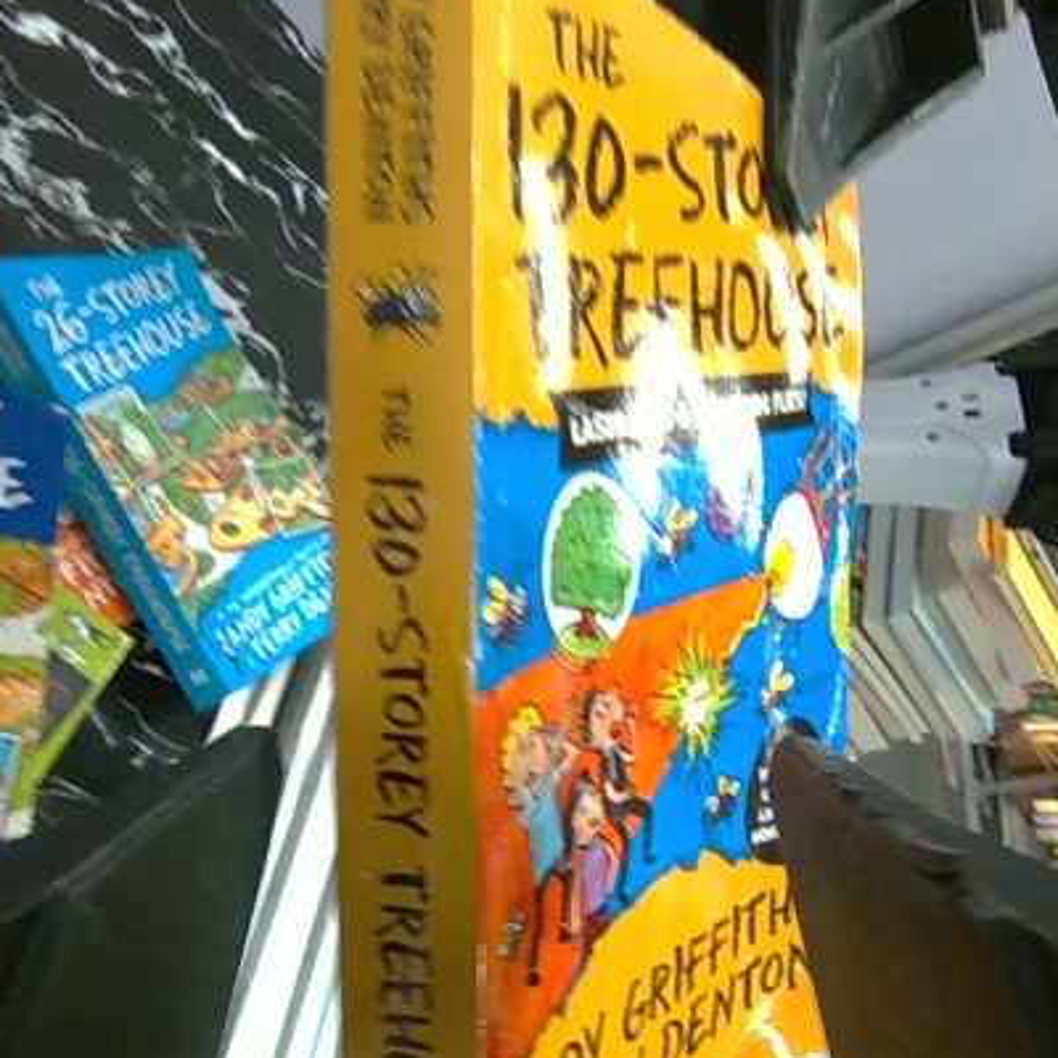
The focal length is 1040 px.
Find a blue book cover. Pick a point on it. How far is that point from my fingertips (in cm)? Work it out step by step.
Where the fingertips would meet: pixel (519, 749), depth ≈ 14.9 cm
Blue book cover: pixel (197, 480), depth ≈ 46.0 cm
Forward = object depth - fingertip depth = 46.0 - 14.9 = 31.1 cm
Right of the fingertips ≈ -14.8 cm
Down from the fingertips ≈ -8.0 cm
Distance = √(forward² + right² + down²) = √(31.1² + (-14.8)² + (-8.0)²) = 35.4 cm
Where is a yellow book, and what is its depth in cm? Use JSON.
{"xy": [596, 379], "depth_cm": 14.8}
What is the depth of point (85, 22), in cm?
53.8
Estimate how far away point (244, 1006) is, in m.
0.453
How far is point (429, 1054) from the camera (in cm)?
12.9
